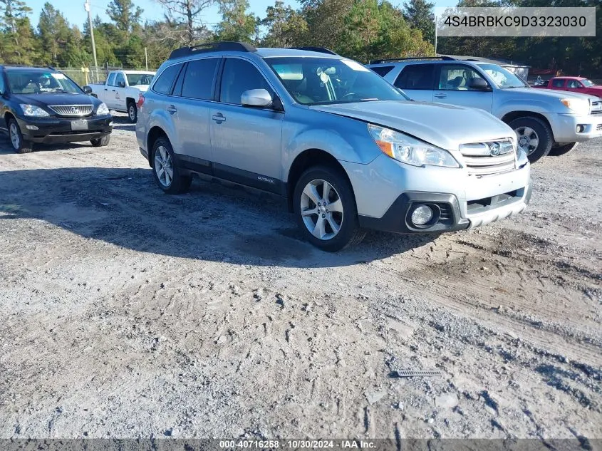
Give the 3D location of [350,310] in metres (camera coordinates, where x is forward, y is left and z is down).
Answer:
(3.69, -0.36, 0.62)

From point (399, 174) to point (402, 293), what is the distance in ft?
3.08

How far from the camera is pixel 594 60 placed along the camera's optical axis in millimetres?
41156

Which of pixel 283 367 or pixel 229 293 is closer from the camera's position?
pixel 283 367

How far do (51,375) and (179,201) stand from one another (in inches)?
158

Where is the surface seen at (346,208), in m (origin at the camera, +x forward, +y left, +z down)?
(4.45, -0.40, -0.15)

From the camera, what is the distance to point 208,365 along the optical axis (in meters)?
3.07

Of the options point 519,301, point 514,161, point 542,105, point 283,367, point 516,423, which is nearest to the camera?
point 516,423

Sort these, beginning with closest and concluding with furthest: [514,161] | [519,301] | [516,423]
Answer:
[516,423] < [519,301] < [514,161]

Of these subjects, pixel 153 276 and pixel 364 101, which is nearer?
pixel 153 276

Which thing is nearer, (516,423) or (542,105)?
(516,423)

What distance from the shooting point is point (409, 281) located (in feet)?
13.6

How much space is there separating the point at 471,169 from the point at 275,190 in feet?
6.42

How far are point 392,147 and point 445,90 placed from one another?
6705mm

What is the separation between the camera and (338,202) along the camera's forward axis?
179 inches

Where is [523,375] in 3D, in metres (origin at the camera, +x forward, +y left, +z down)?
(2.86, -1.24, 0.84)

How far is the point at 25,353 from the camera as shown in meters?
3.25

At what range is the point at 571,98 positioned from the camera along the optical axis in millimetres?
9070

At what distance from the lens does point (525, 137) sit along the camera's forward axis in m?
9.34

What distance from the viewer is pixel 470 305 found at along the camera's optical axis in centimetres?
371

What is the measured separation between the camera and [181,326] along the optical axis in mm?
3535

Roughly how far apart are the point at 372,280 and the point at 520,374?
152cm

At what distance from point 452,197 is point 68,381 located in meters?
3.02
